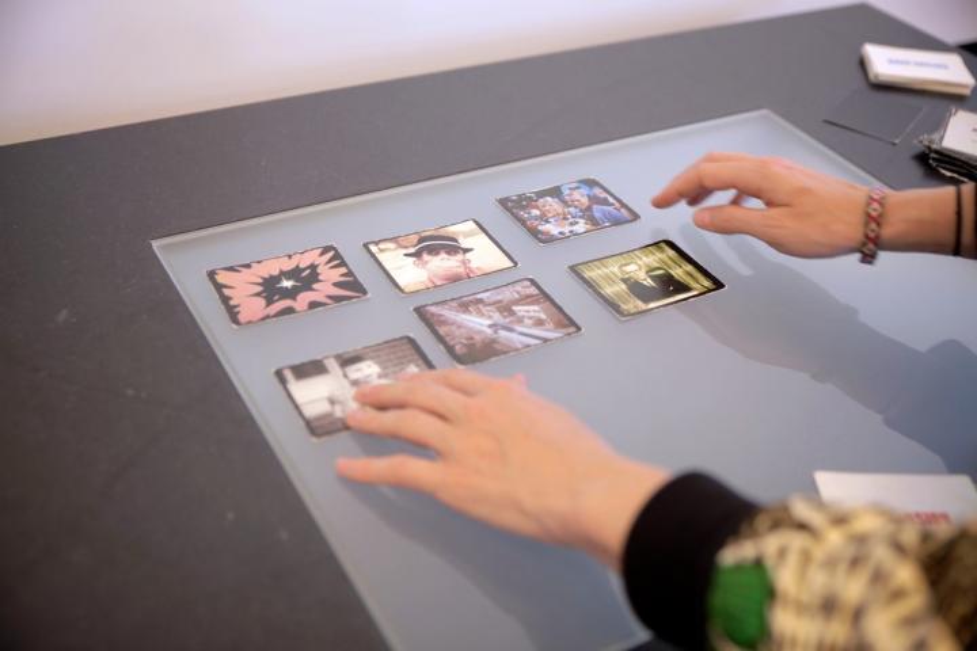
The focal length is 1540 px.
What's the range from the camera to the card with yellow framed image @ (646,278)? Answer in cm. Digits only. 105.7
What distance is the photo card @ (497,322) from the camera at? Answer in cm. Digits only. 99.4
What's the as-the-crow-flies distance from the photo card @ (497,322) to the pink starburst card @ (285,285)? Answer in cm. Digits only. 14.1
In this image, which is closer: pixel (759,121) or the card with black and white photo @ (343,379)? card with black and white photo @ (343,379)
Estimate how far from the lens pixel (924,99) is. Answer in cm. Digits only. 132.7
I want to know how far the pink starburst card @ (285,285) is from the camera. Answer in cm. Digits only. 100.5
